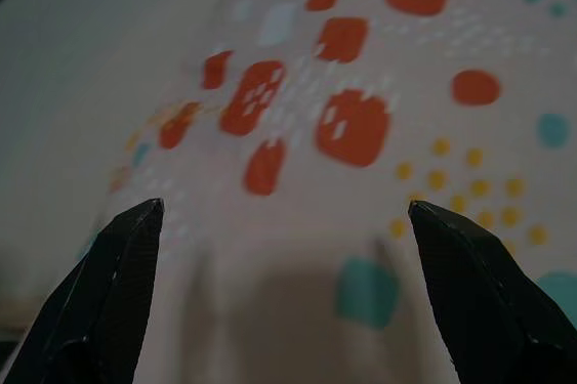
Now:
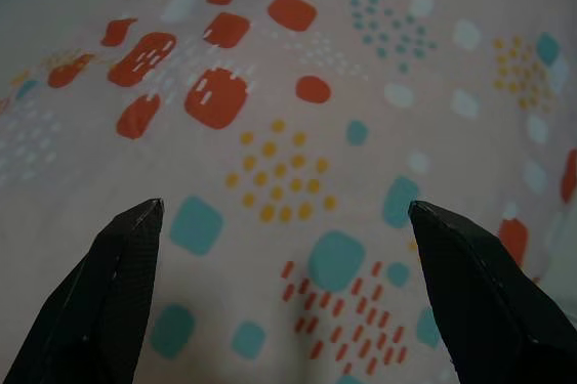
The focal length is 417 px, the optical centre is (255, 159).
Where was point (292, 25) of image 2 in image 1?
[422, 9]
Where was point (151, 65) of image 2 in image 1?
[263, 103]
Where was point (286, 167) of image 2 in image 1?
[465, 198]
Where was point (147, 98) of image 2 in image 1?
[269, 144]
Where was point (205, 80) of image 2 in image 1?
[332, 108]
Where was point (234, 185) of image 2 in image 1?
[402, 234]
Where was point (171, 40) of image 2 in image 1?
[279, 68]
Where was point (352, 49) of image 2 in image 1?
[512, 18]
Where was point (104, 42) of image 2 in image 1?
[204, 86]
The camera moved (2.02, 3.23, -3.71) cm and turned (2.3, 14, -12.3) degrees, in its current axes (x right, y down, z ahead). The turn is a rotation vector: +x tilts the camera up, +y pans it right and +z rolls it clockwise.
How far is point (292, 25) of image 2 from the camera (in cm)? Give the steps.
Same point in image 1: (422, 9)
Lens distortion: small
Corrected for the turn = (422, 9) rotated by (-2.3, -14, 12.3) degrees = (335, 63)
Parallax in x = 335 − 292 = 43 px
Pixels from centre = 335 − 255 = 80 px
Depth = (focal length × move right − pixels from centre × move ahead) / parallax = (417 × 2.02 − 80 × (-3.71)) / 43 = (842.34 − (-296.8)) / 43 = 1139.14 / 43 = 26.5 cm
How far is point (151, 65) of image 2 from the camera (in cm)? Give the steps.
Same point in image 1: (263, 103)
Lens distortion: small
Corrected for the turn = (263, 103) rotated by (-2.3, -14, 12.3) degrees = (171, 111)
Parallax in y = 111 − 65 = 46 px
Pixels from centre = 111 − 159 = -48 px
Depth = (focal length × move down − pixels from centre × move ahead) / parallax = (417 × 3.23 − (-48) × (-3.71)) / 46 = (1346.91 − 178.08) / 46 = 1168.83 / 46 = 25.4 cm
